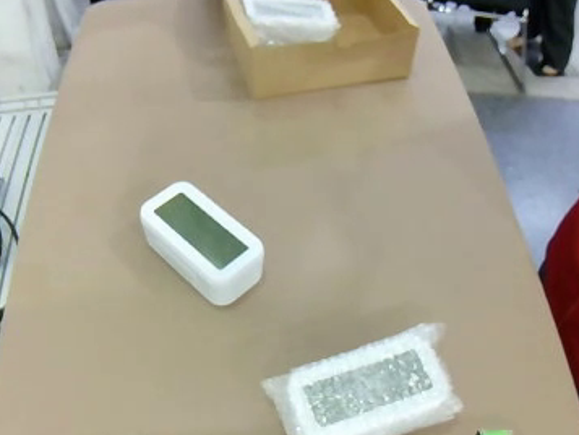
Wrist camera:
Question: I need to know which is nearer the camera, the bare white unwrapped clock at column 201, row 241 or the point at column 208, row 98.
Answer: The bare white unwrapped clock at column 201, row 241.

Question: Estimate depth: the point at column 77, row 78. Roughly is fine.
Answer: ~83 cm.

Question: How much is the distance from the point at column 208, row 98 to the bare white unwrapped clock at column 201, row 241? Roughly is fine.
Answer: ~29 cm.

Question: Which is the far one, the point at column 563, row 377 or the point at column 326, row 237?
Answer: The point at column 326, row 237.

